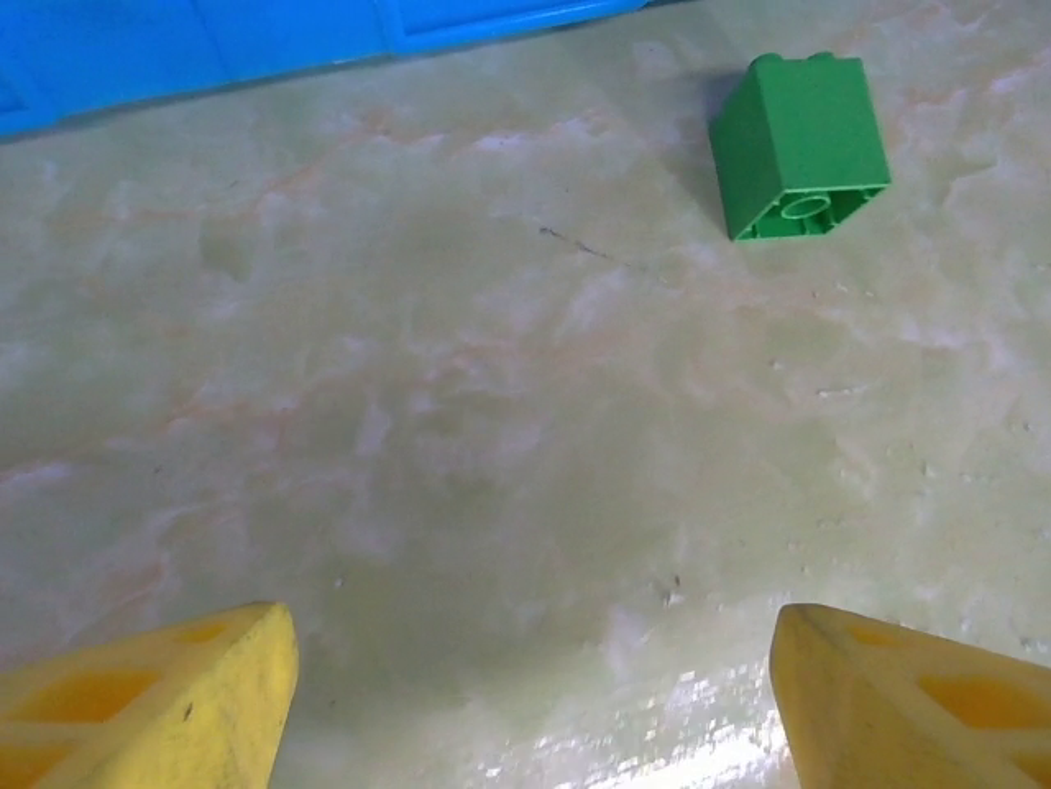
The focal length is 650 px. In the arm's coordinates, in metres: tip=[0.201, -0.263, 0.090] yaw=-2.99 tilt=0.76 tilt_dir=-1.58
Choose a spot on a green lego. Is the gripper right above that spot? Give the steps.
Green lego: at (797, 147)
Spot straight below the gripper: (490, 576)
Gap right in the picture ≈ 0.075 m
Gap up in the picture ≈ 0.110 m
Picture right, in the arm's axes = (cos(yaw), sin(yaw)) = (cos(-2.99), sin(-2.99)) = (-0.989, -0.151)
Picture up, in the arm's axes = (-sin(yaw), cos(yaw)) = (0.151, -0.989)
Move = gap right × picture right + gap up × picture up = 0.075 × (-0.989, -0.151) + 0.110 × (0.151, -0.989) = (-0.058, -0.120) m
Goal = tip + move = (0.201, -0.263) + (-0.058, -0.120) = (0.143, -0.383) m
Distance to move = √((-0.058)² + (-0.120)²) = 0.133 m
Lined up (within 0.02 m)? 0.133 ≥ 0.02, so no
